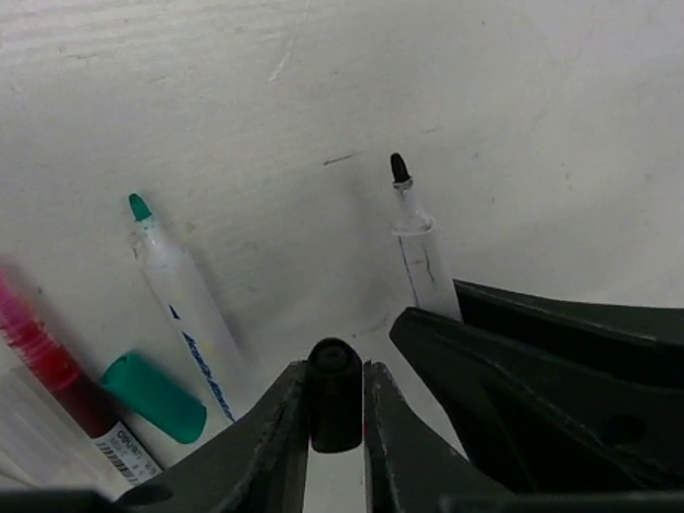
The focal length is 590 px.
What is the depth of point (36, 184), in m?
0.14
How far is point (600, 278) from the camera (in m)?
0.25
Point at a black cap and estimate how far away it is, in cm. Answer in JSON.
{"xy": [334, 367], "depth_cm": 12.8}
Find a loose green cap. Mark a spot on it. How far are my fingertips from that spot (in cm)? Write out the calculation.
Where the fingertips would meet: at (345, 370), depth ≈ 14.8 cm
Loose green cap: at (153, 397), depth ≈ 16.3 cm
Forward = object depth − fingertip depth = 16.3 − 14.8 = 1.5 cm
Right of the fingertips ≈ -5.5 cm
Down from the fingertips ≈ 1.0 cm
Distance = √(forward² + right² + down²) = √(1.5² + (-5.5)² + 1.0²) = 5.8 cm
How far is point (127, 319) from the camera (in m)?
0.16
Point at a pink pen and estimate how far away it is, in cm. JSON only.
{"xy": [21, 334], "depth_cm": 14.3}
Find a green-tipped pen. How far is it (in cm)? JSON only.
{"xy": [186, 302], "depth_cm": 16.6}
